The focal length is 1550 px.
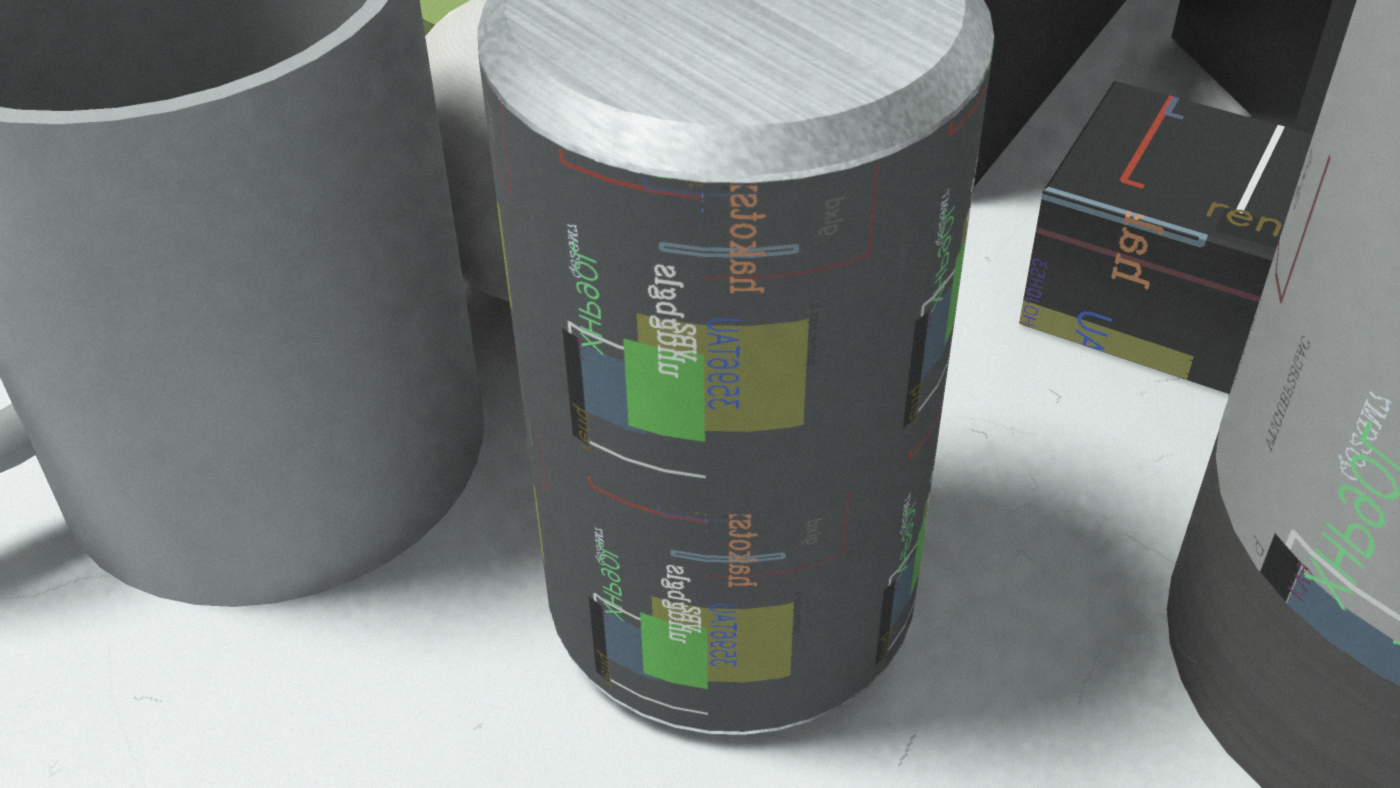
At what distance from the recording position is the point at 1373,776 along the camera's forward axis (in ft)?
0.764

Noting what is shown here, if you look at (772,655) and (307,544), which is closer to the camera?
(772,655)

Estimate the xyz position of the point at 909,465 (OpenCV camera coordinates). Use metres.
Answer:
(0.031, 0.011, 0.228)

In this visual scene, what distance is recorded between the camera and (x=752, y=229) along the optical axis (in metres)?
0.182

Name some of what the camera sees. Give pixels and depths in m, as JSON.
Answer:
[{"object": "can", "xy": [733, 328], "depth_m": 0.193}]

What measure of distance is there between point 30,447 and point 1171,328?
21.8 centimetres

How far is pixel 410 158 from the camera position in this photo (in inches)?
9.74

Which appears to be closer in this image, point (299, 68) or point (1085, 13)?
point (299, 68)

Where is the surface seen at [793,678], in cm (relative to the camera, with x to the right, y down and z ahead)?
(1.5, 4.5, 24.7)

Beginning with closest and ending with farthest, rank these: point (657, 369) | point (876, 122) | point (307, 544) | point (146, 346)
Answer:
point (876, 122)
point (657, 369)
point (146, 346)
point (307, 544)

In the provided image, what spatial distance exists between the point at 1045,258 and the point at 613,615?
0.128m

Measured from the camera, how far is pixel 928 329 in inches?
8.26

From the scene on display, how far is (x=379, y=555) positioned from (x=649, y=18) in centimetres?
13.1

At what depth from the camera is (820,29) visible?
190 mm

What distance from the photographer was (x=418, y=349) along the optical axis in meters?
0.267

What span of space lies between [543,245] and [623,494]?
4.1 cm

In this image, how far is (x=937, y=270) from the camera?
0.665 ft

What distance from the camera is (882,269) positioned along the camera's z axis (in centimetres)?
19.3
